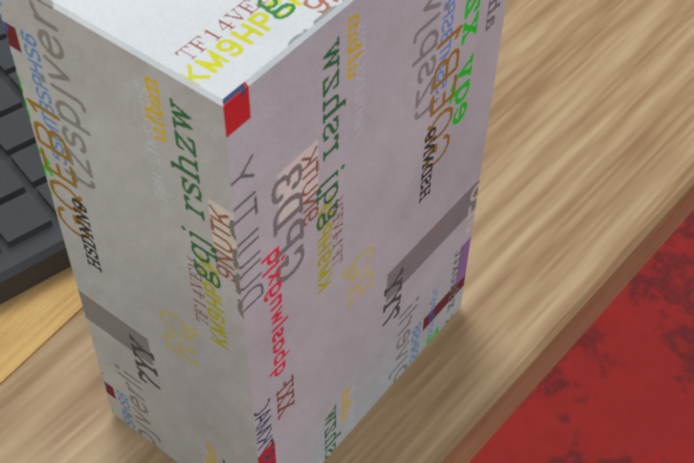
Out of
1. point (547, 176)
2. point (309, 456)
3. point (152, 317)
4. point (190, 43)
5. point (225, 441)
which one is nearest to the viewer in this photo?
point (190, 43)

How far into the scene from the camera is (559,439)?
1.152m

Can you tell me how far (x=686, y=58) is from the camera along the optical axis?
46.4 cm

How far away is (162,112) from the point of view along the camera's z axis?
0.709 feet

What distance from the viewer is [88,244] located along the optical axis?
280 mm

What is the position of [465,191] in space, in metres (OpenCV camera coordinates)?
(0.034, -0.012, 0.328)

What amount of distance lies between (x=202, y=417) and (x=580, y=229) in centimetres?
16.5

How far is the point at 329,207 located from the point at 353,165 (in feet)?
0.036

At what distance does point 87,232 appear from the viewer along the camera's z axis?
0.276 m

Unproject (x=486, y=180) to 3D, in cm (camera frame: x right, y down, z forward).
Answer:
(5.1, -1.9, 42.0)

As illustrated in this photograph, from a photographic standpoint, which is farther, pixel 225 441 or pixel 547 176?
pixel 547 176

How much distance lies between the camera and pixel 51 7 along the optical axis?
218 millimetres

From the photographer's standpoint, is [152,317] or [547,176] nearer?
[152,317]

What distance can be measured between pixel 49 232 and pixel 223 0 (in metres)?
0.185

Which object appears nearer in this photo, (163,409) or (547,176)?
(163,409)

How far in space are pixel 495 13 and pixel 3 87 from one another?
0.216 metres

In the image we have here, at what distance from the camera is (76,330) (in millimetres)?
375

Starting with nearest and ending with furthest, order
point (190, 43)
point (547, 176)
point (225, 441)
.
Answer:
point (190, 43), point (225, 441), point (547, 176)

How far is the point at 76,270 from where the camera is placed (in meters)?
0.297

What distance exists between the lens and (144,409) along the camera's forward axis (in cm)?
33.2

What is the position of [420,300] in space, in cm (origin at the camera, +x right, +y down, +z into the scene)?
(2.2, 2.1, 34.4)

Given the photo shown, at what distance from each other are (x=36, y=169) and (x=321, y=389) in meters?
0.146
